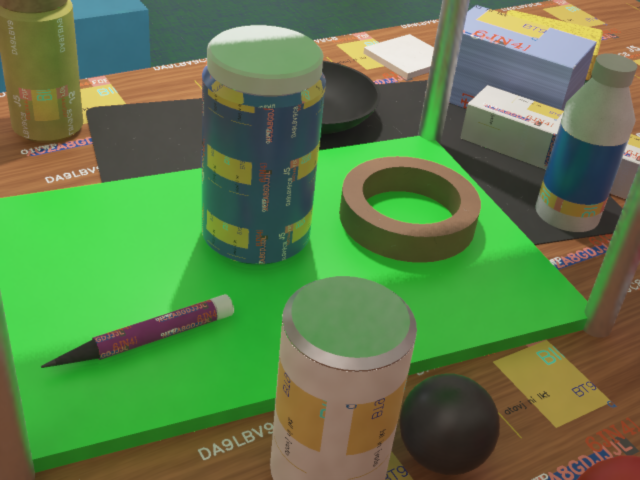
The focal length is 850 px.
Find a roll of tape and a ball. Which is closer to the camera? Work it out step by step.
Roll of tape: at (405, 235), depth ≈ 61.2 cm
Ball: at (449, 424), depth ≈ 46.1 cm
Compare the depths: 46.1 < 61.2
Closer to the camera: ball
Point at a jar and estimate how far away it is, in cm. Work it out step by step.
Pixel: (260, 142)
Endpoints: (262, 264), (264, 26)
Apparent size = √((264 - 262)² + (264 - 26)²) = 238 px
True size ≈ 16.2 cm
Distance from the camera = focal length × true size / apparent size = 850 × 16.2 / 238 = 57.9 cm
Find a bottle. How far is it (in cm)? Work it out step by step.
Pixel: (589, 147)
Endpoints: (562, 228), (619, 55)
Apparent size = √((619 - 562)² + (228 - 55)²) = 182 px
True size ≈ 14.2 cm
Distance from the camera = focal length × true size / apparent size = 850 × 14.2 / 182 = 66.3 cm
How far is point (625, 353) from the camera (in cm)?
58.9
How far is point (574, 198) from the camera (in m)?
0.676
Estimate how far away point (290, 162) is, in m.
0.555
